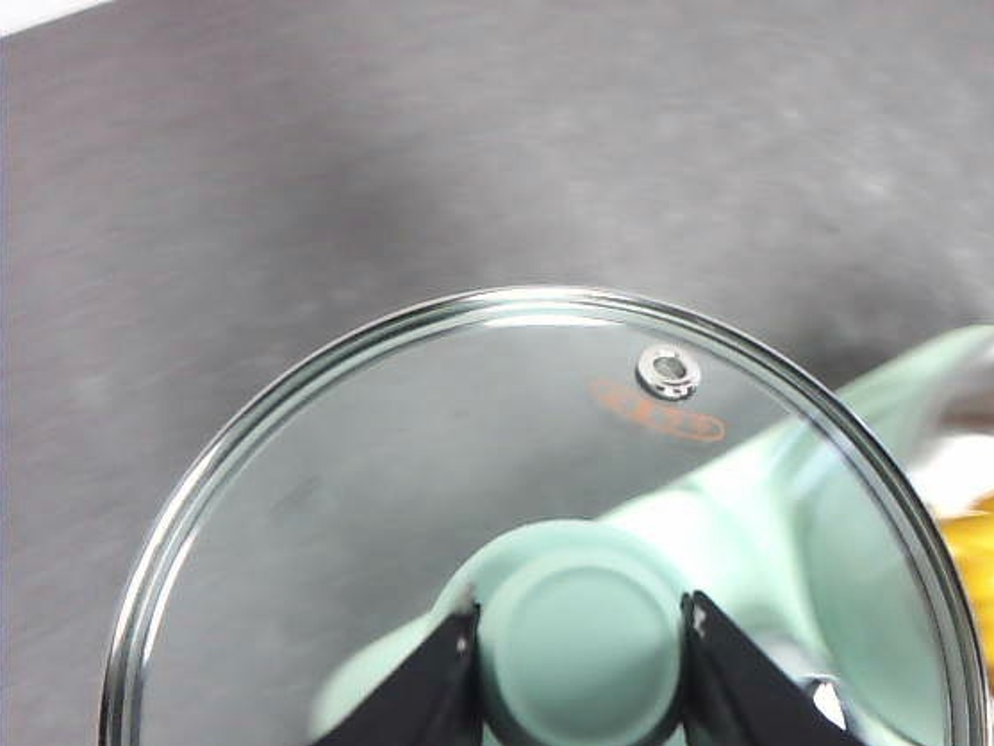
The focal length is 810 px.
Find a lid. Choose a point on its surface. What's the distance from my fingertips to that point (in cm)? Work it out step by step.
Where the fingertips would meet: at (589, 623), depth ≈ 12.3 cm
Lid: at (345, 522), depth ≈ 15.8 cm
Ahead = object depth - fingertip depth = 15.8 - 12.3 = 3.5 cm
Right of the fingertips ≈ -4.7 cm
Down from the fingertips ≈ -1.1 cm
Straight-line distance = √(ahead² + right² + down²) = √(3.5² + (-4.7)² + (-1.1)²) = 6.0 cm
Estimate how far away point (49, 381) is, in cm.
37.5
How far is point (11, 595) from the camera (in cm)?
34.8
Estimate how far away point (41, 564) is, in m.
0.35
